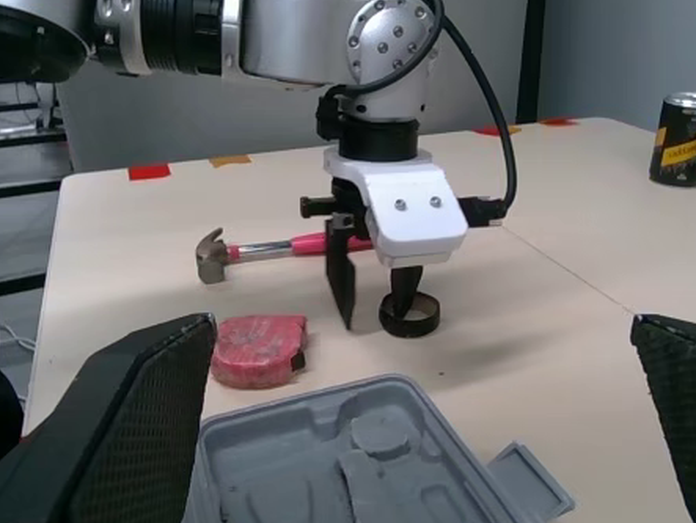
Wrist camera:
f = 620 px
Is the spot at pixel x=432, y=470 or is the spot at pixel x=231, y=307 the farther one from the camera?
the spot at pixel x=231, y=307

How far back from the lens is the spot at pixel x=423, y=60?
roughly 0.322 m

How far into the scene is the spot at pixel x=176, y=170, counting from the camera?
roughly 0.725 m

Tell me which of the spot at pixel x=186, y=487 and the spot at pixel x=423, y=465 sits nearer to the lens.
the spot at pixel x=186, y=487

Check whether the distance from the camera to the spot at pixel x=153, y=66 is below 0.2 m. Yes or no?
no

need distance the spot at pixel x=432, y=470 to the spot at pixel x=186, y=487
roughly 0.205 m

